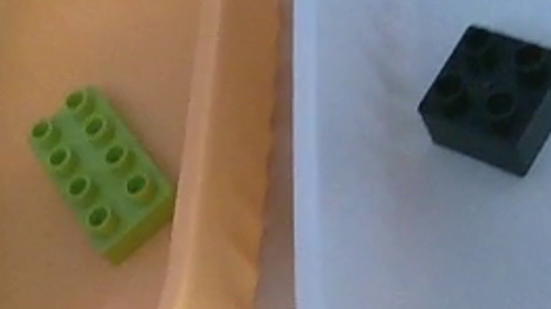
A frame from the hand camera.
Should the green brick at (99, 163) go left or right if it is to be horizontally centred in this photo?
A. right
B. left
A
Does the green brick at (99, 163) span less than 20 mm in width?
A. Yes
B. No
B
